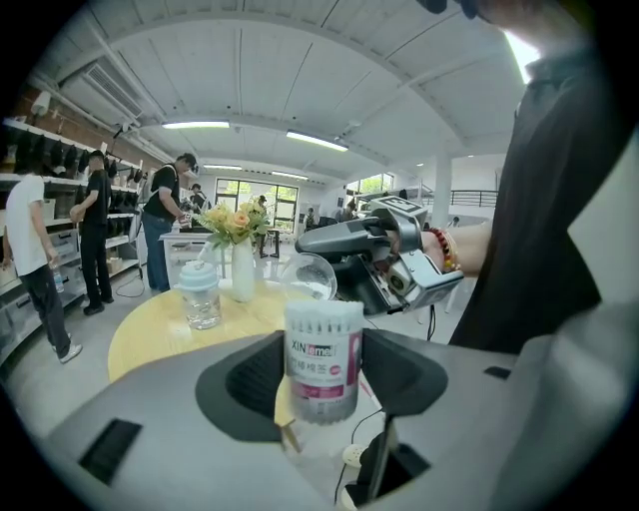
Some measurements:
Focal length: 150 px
[request] Is the pale blue lid at (199, 275) at a shallower depth than the point at (332, 185)?
[reply] yes
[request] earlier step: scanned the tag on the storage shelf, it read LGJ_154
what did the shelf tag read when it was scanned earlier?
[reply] it read LGJ_154
[request] Depth-wise, which is further back, the point at (363, 133) or the point at (293, 201)?
[reply] Depth comparison of the point at (363, 133) and the point at (293, 201): the farther is the point at (293, 201).
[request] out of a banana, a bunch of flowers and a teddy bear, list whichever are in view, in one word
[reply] flowers
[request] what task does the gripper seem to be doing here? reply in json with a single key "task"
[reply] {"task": "gripping and holding a small tub of cotton swabs"}
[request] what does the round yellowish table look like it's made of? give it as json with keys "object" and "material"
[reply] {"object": "round table", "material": "wood"}
[request] At what distance from the camera does the point at (318, 129) appear?
[reply] The estimated depth of the point at (318, 129) from the camera is 2.42 m.
